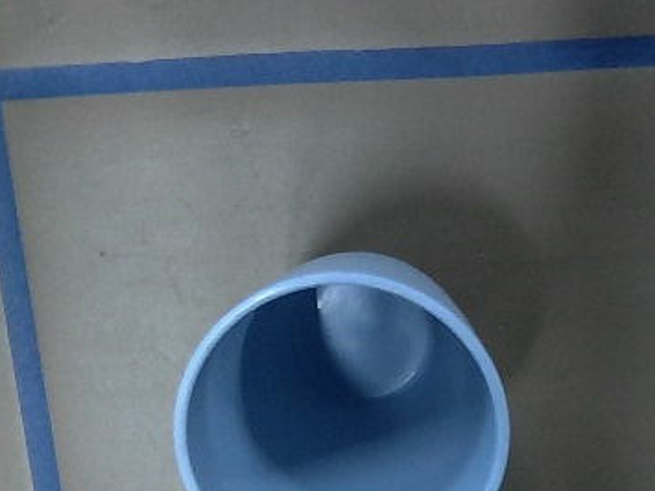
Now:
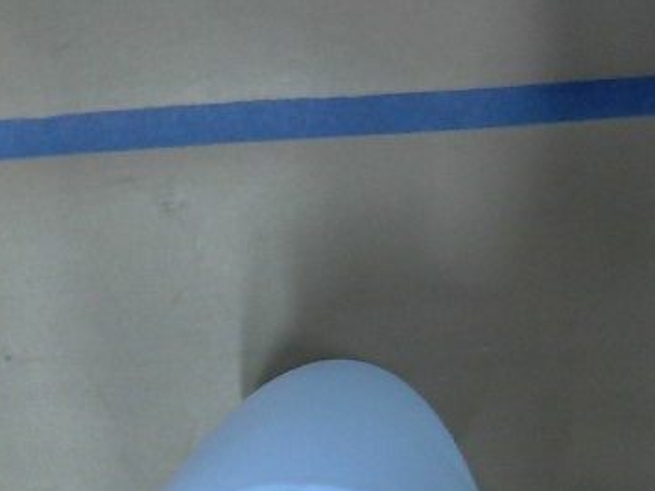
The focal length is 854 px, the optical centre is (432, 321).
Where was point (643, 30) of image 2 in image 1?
[604, 1]
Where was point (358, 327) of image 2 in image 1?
[380, 234]
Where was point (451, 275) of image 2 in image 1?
[453, 193]
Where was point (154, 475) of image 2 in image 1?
hidden
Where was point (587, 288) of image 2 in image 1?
[561, 206]
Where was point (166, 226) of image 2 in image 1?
[232, 149]
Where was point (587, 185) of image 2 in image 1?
[561, 122]
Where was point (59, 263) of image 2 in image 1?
[147, 177]
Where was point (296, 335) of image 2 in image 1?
[330, 239]
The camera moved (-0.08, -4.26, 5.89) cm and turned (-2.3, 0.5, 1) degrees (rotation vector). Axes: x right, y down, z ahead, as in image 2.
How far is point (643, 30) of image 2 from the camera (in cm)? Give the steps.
Same point in image 1: (604, 1)
Lens distortion: small
Corrected for the turn = (604, 1) rotated by (2.3, -0.5, -1) degrees = (593, -41)
Disparity in y = -41 − 30 = -71 px
Pixels from centre = -41 − 321 = -362 px
Depth = (focal length × move down − pixels from centre × move ahead) / disparity = (854 × (-4.26) − (-362) × 5.89) / (-71) = (-3638.04 − (-2132.18)) / (-71) = -1505.86 / (-71) = 21.2 cm
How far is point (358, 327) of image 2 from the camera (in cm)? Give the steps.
Same point in image 1: (380, 234)
Lens distortion: small
Corrected for the turn = (380, 234) rotated by (2.3, -0.5, -1) degrees = (370, 200)
Disparity in y = 200 − 327 = -127 px
Pixels from centre = 200 − 321 = -121 px
Depth = (focal length × move down − pixels from centre × move ahead) / disparity = (854 × (-4.26) − (-121) × 5.89) / (-127) = (-3638.04 − (-712.69)) / (-127) = -2925.35 / (-127) = 23.0 cm
